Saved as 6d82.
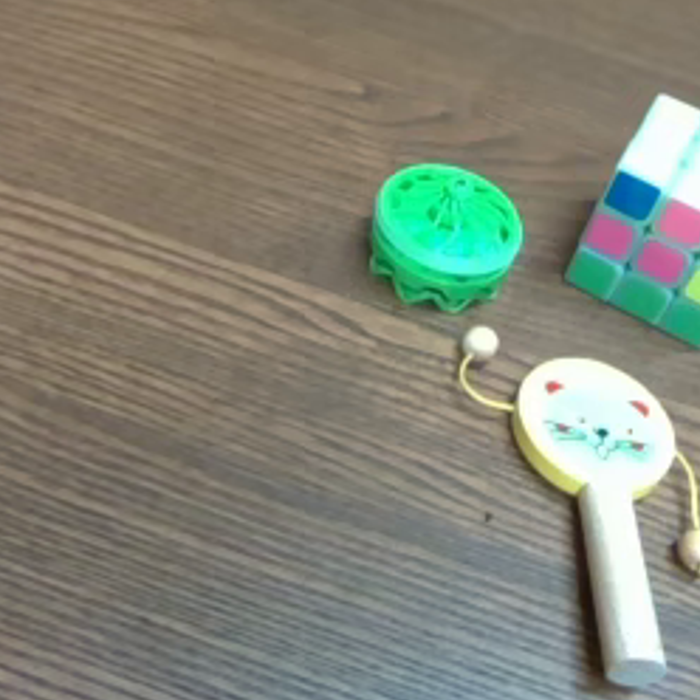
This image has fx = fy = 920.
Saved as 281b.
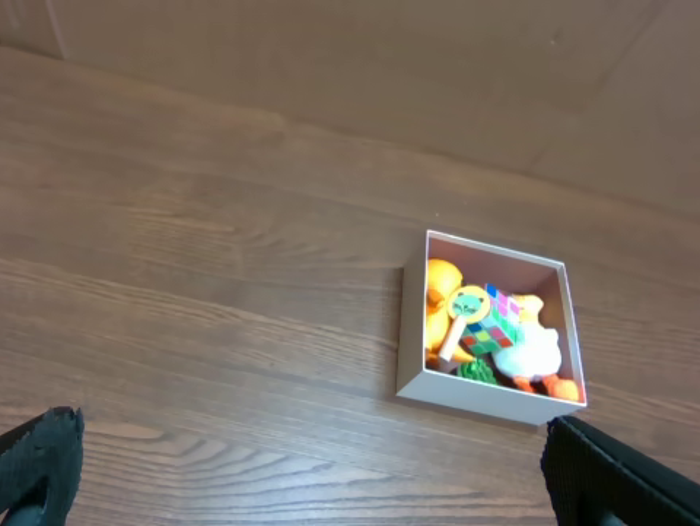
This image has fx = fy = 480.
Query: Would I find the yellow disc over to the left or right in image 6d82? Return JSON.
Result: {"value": "right"}
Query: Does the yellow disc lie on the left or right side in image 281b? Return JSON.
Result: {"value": "right"}
